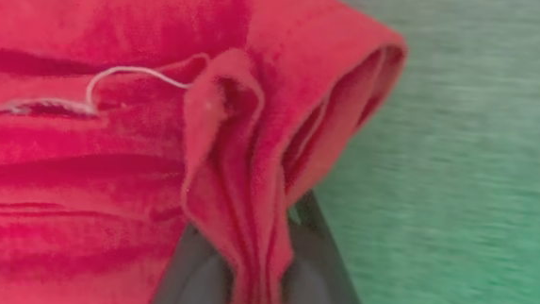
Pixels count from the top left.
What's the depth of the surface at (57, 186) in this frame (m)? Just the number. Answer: 0.107
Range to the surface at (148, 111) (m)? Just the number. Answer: 0.099
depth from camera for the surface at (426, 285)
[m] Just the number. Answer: 0.102
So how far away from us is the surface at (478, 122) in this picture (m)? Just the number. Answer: 0.093
